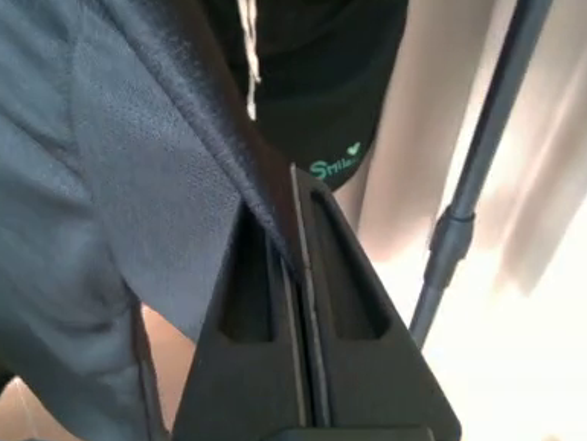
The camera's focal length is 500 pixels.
the point at (339, 49) depth estimate: 61.3 centimetres
the point at (400, 14) ↔ the point at (496, 8) distance: 11.0 centimetres
closer one (the point at (270, 22), the point at (416, 128)): the point at (270, 22)
lens-to-point at (401, 31) distance: 63.8 centimetres
